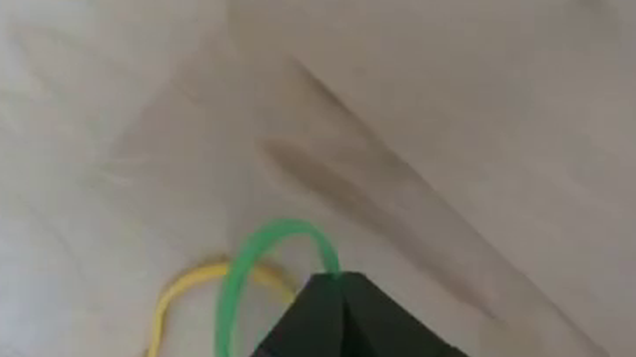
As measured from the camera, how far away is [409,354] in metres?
0.07

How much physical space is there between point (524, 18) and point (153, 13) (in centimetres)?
6.8

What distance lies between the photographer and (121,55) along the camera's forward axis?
104 millimetres

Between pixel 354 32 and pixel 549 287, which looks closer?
pixel 354 32

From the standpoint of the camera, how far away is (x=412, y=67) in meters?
0.11

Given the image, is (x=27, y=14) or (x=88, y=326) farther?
(x=88, y=326)

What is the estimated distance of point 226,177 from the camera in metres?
0.12

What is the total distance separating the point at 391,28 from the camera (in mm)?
107

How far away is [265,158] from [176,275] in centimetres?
3.4

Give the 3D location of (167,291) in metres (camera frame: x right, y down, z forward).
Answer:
(-0.034, 0.025, 0.125)

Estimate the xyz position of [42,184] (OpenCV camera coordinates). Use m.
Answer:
(-0.056, 0.001, 0.112)

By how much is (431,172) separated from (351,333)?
1.86 inches

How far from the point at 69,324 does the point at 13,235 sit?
2.5 cm

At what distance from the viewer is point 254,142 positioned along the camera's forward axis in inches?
4.46

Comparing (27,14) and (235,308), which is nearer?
(27,14)

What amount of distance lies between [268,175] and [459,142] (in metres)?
0.04

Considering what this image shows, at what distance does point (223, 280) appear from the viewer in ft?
0.41

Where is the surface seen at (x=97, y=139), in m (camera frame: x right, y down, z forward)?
(-0.044, -0.008, 0.110)

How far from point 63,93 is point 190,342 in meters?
0.06

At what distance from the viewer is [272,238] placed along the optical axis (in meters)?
0.12

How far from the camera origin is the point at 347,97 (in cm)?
11.1
